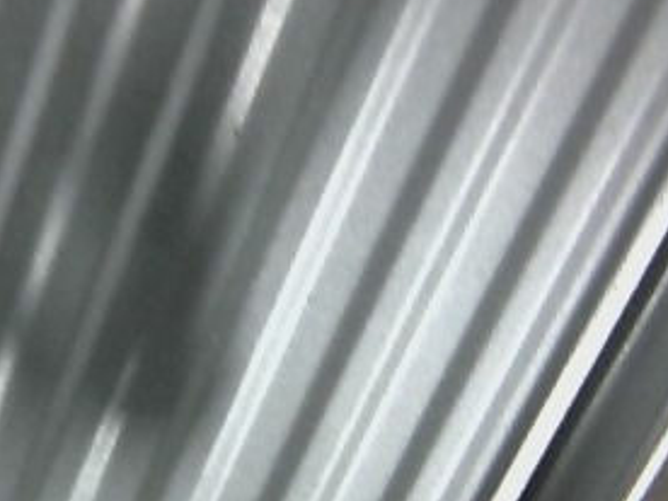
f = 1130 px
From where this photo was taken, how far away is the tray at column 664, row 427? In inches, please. 7.6
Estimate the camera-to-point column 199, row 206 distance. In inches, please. 7.0
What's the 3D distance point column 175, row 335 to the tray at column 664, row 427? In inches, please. 3.3
